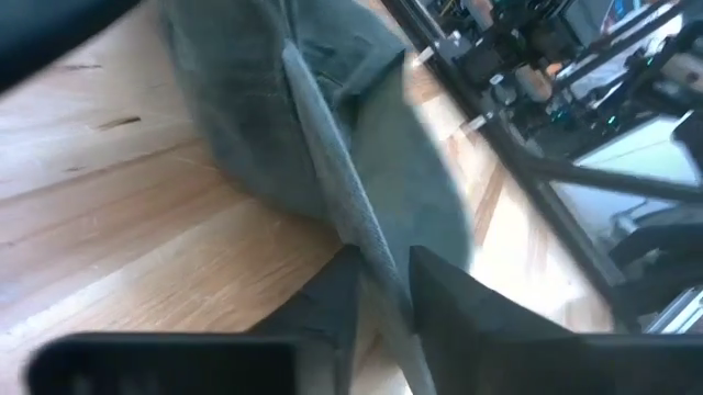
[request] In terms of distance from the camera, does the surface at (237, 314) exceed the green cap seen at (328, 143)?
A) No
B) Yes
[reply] B) Yes
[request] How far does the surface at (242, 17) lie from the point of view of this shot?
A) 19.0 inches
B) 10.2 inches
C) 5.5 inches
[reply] C) 5.5 inches
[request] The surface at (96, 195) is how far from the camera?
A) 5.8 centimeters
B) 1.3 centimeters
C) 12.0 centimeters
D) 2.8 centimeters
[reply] C) 12.0 centimeters
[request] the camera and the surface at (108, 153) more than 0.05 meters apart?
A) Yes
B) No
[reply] A) Yes
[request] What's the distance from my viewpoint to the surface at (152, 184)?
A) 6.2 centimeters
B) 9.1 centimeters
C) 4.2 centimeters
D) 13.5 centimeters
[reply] D) 13.5 centimeters
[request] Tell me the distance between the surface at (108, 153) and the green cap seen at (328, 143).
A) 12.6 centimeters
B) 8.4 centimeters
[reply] B) 8.4 centimeters
